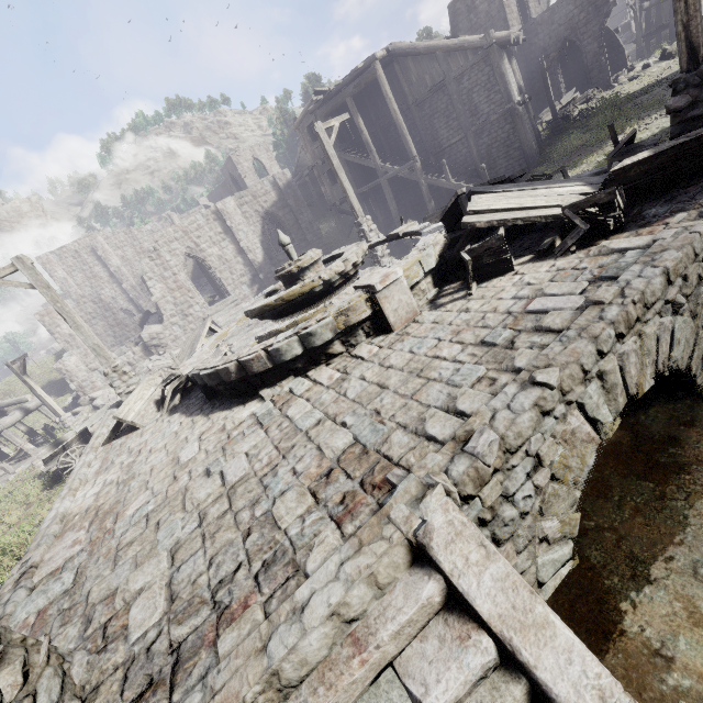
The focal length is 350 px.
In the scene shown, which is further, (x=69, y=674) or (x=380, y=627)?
(x=69, y=674)

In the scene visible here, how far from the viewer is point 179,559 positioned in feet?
10.4

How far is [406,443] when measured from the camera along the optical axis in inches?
119

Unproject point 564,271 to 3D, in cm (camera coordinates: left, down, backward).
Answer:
(-265, -99, -438)

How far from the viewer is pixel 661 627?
247 cm

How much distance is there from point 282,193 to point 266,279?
673cm

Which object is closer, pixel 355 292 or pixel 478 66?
pixel 355 292

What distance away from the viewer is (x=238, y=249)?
2639cm

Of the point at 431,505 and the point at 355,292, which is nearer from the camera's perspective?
the point at 431,505

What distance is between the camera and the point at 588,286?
3.81m

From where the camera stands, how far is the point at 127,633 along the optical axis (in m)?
2.66

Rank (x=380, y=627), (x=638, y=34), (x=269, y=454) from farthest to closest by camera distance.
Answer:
(x=638, y=34) > (x=269, y=454) > (x=380, y=627)

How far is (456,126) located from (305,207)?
12407 millimetres

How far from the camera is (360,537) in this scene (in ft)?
7.52

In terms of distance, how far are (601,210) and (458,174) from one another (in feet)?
60.9

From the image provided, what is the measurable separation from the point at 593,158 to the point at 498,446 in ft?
59.8

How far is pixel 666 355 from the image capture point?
11.2ft

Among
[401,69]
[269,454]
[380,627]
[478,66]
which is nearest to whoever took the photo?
[380,627]

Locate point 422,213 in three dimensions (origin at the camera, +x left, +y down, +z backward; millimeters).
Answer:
(-4860, -9455, -24109)

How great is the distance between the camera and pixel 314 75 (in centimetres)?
6819

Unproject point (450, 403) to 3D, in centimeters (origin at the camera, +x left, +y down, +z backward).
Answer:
(-88, 46, -312)

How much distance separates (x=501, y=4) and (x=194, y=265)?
3793 centimetres

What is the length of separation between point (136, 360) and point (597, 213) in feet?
87.6
